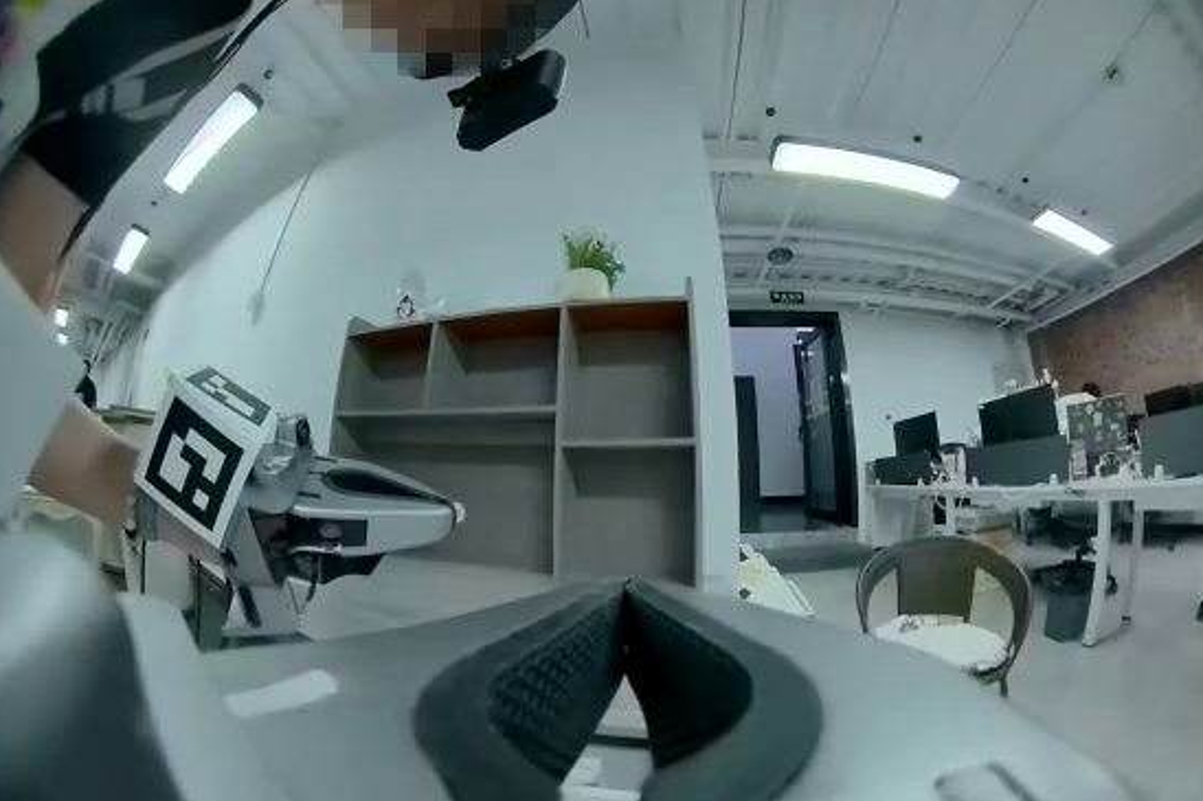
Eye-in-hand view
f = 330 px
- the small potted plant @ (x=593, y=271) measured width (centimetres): 12
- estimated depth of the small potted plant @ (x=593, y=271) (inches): 26
